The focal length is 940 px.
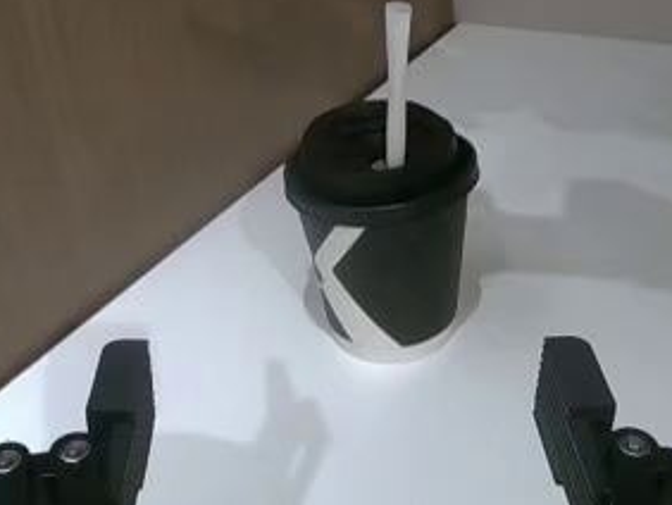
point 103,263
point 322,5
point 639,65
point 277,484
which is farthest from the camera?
point 639,65

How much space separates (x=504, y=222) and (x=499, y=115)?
14.8 cm

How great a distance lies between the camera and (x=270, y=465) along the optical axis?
0.422m

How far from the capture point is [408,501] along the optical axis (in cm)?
39.8

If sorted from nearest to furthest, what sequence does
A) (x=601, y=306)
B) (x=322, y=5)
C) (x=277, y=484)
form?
(x=277, y=484), (x=601, y=306), (x=322, y=5)

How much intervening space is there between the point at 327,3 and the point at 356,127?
260 mm

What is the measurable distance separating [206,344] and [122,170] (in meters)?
0.113

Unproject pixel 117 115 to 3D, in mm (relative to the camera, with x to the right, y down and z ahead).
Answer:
(-121, -76, 514)

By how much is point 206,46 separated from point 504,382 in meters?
0.270

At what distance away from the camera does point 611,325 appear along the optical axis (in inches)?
18.91

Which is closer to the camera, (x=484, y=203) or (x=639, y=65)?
(x=484, y=203)

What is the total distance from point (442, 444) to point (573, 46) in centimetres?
47.2

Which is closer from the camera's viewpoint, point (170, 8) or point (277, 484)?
point (277, 484)

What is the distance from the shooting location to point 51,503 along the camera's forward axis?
0.518ft

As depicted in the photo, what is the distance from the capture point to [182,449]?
1.429 feet

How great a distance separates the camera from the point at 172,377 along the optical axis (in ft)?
1.566

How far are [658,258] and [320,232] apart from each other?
0.210 m

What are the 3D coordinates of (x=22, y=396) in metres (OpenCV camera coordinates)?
(-0.158, 0.072, 0.475)

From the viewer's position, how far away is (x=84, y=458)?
0.524ft

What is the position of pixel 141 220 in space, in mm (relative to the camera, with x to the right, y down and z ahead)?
(-115, -19, 552)

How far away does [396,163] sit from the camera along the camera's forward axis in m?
0.416

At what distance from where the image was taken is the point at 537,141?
0.654m
